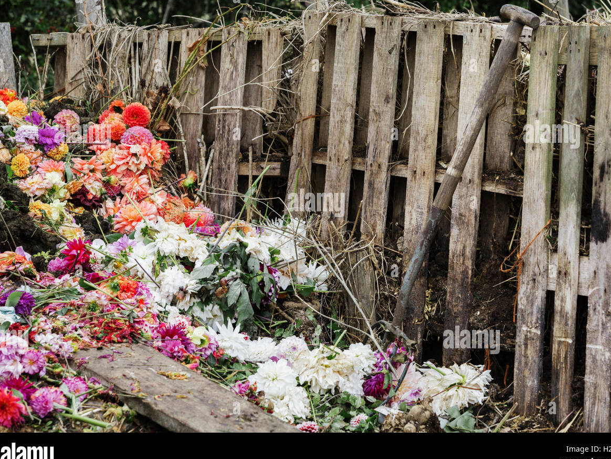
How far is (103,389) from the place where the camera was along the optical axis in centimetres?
245

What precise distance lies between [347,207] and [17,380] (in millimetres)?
1985

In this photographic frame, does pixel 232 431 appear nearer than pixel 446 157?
Yes

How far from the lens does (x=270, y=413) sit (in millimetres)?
2701

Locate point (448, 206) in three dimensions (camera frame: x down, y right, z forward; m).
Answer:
(-0.12, 0.71, 3.10)

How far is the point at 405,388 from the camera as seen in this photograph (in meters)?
3.01

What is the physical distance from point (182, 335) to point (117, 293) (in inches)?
16.0

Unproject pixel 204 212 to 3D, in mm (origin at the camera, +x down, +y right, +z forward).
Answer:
(-110, -639, 3972)

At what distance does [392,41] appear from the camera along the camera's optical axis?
3370 millimetres

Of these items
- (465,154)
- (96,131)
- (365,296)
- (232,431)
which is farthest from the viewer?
(96,131)

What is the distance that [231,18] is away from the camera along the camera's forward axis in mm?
11405

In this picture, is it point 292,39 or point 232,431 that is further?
point 292,39

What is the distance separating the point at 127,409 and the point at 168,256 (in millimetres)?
1115

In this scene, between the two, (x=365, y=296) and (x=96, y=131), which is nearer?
(x=365, y=296)

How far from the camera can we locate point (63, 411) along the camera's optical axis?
2.34 meters

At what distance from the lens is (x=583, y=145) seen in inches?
108

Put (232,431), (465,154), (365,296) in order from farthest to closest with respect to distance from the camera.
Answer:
(365,296)
(465,154)
(232,431)

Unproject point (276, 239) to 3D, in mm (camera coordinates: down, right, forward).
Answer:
(57, -166, 3525)

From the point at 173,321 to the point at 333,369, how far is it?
800mm

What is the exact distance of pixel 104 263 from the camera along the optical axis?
336 centimetres

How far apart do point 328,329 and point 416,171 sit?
1000 millimetres

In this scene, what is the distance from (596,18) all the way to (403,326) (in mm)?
1755

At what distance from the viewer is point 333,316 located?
3529mm
